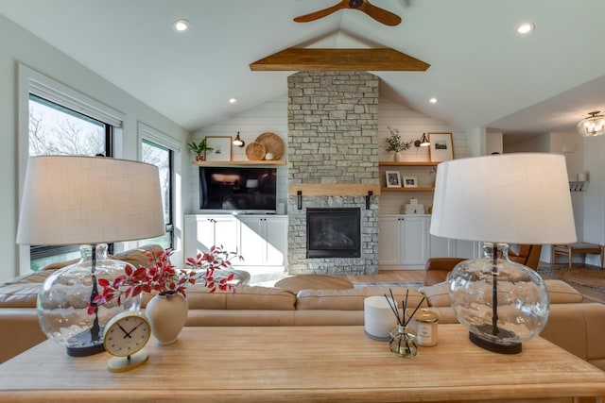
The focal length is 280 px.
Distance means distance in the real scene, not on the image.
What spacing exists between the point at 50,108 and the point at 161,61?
3.74 ft

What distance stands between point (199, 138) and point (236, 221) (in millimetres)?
1786

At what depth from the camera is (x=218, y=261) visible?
107 centimetres

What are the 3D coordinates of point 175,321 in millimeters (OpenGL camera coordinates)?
(-437, -412, -947)

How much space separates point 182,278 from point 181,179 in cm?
422

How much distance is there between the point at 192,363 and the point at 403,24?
384 cm

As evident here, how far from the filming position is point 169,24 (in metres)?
2.59

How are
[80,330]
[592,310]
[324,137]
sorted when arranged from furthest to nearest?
1. [324,137]
2. [592,310]
3. [80,330]

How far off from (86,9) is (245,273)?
2.62 m

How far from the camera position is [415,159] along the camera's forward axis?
5.09 m

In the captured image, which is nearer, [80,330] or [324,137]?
[80,330]

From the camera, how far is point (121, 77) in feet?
9.75

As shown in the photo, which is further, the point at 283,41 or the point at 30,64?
the point at 283,41

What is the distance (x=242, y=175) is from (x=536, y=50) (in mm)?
4286

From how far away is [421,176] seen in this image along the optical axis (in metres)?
5.18

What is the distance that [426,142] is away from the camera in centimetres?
496

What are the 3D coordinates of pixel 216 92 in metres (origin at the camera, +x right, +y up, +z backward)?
(-1.30, 1.63, -4.14)

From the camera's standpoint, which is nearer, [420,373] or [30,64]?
[420,373]

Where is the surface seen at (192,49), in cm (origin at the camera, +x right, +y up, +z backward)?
(-120, 166, -300)

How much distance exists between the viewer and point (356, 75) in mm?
4664

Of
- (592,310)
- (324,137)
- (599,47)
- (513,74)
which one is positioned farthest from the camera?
(324,137)

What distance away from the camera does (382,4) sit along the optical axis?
3.22m

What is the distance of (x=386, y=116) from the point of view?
513 centimetres
